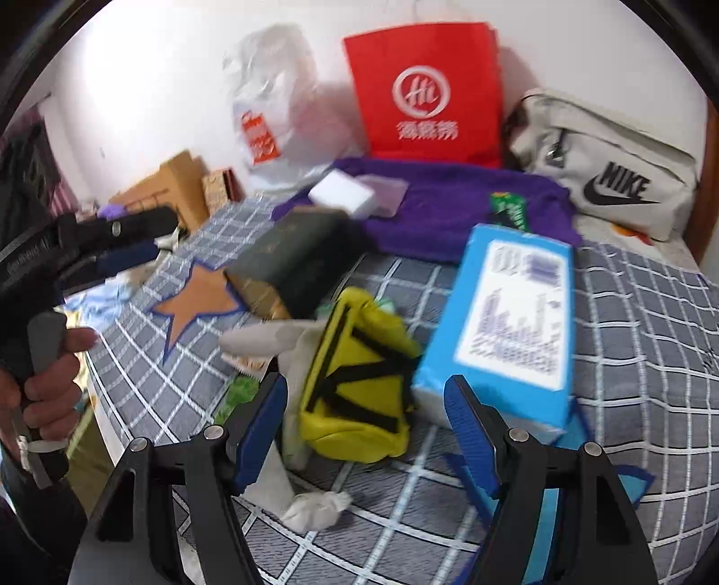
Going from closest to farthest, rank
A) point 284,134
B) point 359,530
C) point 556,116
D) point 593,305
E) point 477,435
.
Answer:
1. point 477,435
2. point 359,530
3. point 593,305
4. point 556,116
5. point 284,134

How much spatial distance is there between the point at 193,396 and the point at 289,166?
402 mm

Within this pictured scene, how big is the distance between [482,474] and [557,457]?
0.024 metres

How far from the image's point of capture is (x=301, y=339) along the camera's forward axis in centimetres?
17.7

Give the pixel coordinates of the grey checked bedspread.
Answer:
[629,324]

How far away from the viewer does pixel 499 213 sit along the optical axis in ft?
1.013

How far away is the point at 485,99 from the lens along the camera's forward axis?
0.936 feet

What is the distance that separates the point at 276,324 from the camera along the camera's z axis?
0.593ft

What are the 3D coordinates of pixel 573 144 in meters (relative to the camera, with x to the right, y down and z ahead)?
(0.296, -0.229, 0.259)

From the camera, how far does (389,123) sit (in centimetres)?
38.3

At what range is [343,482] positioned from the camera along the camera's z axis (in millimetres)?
155

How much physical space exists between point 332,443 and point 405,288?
0.547 feet

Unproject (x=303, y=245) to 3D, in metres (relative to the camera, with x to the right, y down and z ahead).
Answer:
(-0.056, -0.055, 0.239)

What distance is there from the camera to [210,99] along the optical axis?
56.2cm

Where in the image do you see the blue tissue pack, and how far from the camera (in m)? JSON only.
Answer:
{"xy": [508, 315], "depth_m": 0.153}

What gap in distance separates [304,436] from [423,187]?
38.4cm

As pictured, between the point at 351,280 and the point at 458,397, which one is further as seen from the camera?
the point at 351,280

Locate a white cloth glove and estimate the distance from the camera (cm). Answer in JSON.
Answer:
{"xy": [274, 338], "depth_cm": 17.5}

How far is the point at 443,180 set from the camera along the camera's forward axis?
0.393 meters

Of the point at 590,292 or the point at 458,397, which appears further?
the point at 590,292
